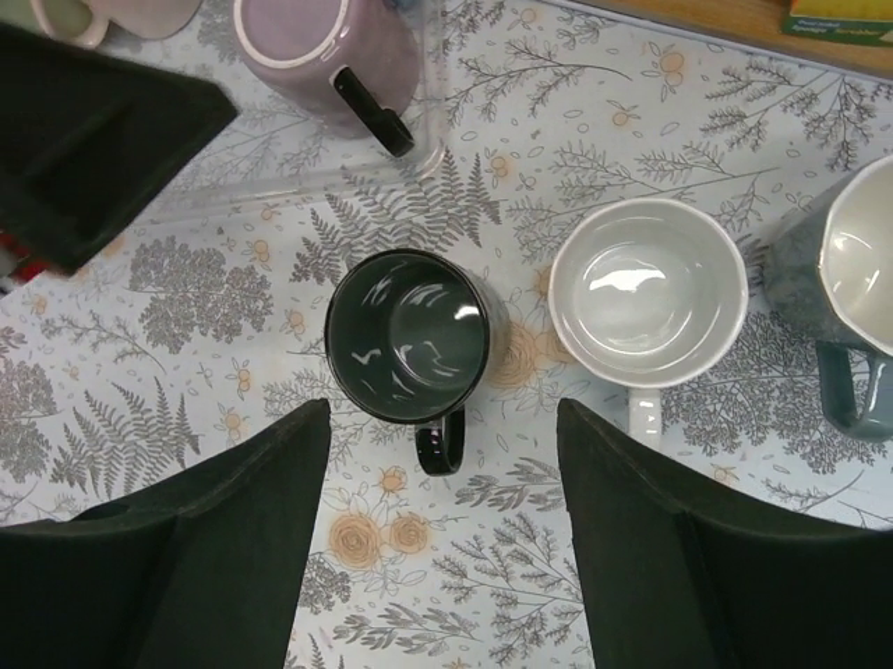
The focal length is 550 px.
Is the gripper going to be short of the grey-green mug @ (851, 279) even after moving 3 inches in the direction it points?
yes

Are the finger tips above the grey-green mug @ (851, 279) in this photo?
no

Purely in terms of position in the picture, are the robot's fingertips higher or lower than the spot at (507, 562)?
higher

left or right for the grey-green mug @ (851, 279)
right

